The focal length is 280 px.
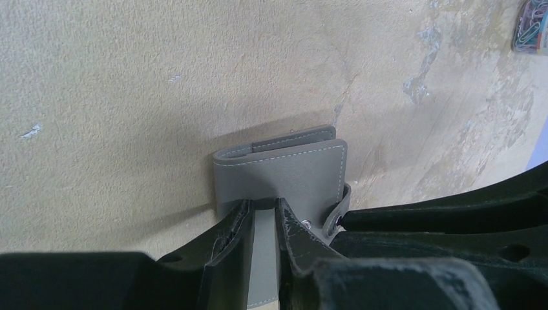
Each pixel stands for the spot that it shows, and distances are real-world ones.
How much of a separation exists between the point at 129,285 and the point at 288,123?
137 millimetres

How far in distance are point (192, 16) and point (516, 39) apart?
1.036 feet

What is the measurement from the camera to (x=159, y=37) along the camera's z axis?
11.2 cm

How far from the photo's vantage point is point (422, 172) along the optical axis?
0.267m

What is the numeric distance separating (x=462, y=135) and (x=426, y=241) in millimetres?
210

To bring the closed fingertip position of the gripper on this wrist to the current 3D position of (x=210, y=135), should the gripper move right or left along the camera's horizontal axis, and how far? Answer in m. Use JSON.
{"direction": "left", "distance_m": 0.026}

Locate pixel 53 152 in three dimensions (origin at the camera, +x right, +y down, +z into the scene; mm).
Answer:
(-86, -2, 106)

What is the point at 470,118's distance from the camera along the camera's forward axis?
28.3cm

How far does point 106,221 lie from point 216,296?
0.312ft

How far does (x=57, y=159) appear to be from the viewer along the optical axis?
0.107 meters

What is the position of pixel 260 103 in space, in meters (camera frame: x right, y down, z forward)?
(-0.010, -0.028, 0.147)

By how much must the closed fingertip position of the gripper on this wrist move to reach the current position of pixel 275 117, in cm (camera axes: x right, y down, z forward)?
(0.6, -4.7, 0.7)

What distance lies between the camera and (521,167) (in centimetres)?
42.9

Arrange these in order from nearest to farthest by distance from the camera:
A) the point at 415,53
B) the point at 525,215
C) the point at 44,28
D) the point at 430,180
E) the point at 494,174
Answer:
1. the point at 44,28
2. the point at 525,215
3. the point at 415,53
4. the point at 430,180
5. the point at 494,174

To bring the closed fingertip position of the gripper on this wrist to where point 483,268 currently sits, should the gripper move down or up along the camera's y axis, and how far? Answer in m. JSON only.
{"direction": "down", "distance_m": 0.019}

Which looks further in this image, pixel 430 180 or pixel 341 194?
pixel 430 180

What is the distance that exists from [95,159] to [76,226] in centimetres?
3.2

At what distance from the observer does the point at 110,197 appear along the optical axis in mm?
122

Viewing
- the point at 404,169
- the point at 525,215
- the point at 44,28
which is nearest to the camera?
the point at 44,28

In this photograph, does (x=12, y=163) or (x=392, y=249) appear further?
(x=392, y=249)

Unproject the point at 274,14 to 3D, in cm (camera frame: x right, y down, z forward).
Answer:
(-0.2, -7.0, 13.4)

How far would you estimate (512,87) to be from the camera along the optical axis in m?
0.311

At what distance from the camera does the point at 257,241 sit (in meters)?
0.160

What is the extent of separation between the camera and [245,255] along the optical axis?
105 millimetres

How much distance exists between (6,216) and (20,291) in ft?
0.351

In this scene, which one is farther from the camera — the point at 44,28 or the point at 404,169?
the point at 404,169

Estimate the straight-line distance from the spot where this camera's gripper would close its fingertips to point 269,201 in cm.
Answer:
0.5
